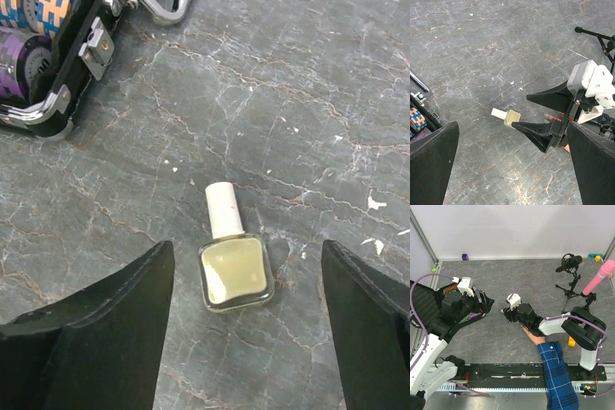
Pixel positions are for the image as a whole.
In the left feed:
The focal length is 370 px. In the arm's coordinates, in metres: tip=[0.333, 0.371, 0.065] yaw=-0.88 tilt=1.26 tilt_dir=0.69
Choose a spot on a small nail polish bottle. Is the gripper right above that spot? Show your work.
Small nail polish bottle: at (235, 268)
Going straight down, the gripper lands at: (247, 265)
Gap right in the picture ≈ -0.006 m
Gap up in the picture ≈ -0.001 m
Picture right, in the arm's axes = (cos(yaw), sin(yaw)) = (cos(-0.88), sin(-0.88)) = (0.637, -0.771)
Picture up, in the arm's axes = (-sin(yaw), cos(yaw)) = (0.771, 0.637)
Move = gap right × picture right + gap up × picture up = -0.006 × (0.637, -0.771) + (-0.001) × (0.771, 0.637) = (-0.005, 0.004) m
Target = tip + move = (0.333, 0.371) + (-0.005, 0.004) = (0.328, 0.375) m
Distance to move = √((-0.005)² + 0.004²) = 0.006 m
Lined up (within 0.02 m)? 0.006 < 0.02, so yes
